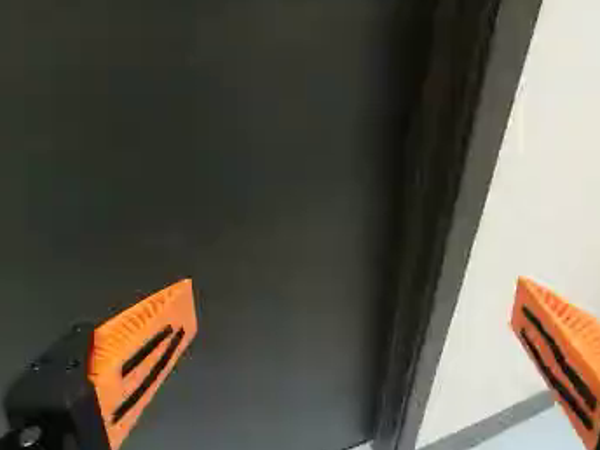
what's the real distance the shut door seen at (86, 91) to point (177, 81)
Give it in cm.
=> 6.4 cm
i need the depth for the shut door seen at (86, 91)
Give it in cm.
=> 31.7 cm
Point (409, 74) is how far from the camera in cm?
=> 37.0 cm
